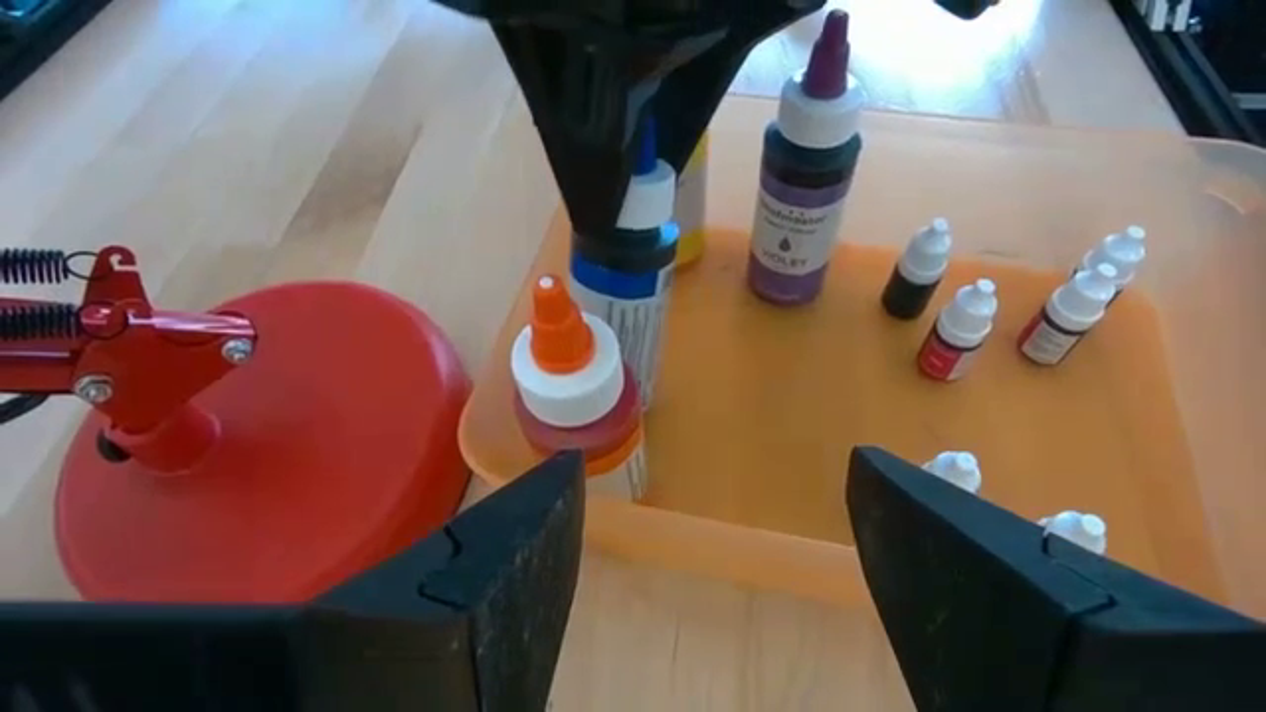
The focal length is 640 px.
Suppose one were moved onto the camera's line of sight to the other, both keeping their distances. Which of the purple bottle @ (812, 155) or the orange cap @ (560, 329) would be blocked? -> the purple bottle
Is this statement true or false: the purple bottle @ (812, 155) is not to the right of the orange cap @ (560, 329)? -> false
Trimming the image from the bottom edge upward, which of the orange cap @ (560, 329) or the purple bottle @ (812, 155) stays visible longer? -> the purple bottle
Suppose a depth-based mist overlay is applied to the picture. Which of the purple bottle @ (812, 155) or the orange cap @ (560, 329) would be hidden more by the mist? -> the purple bottle
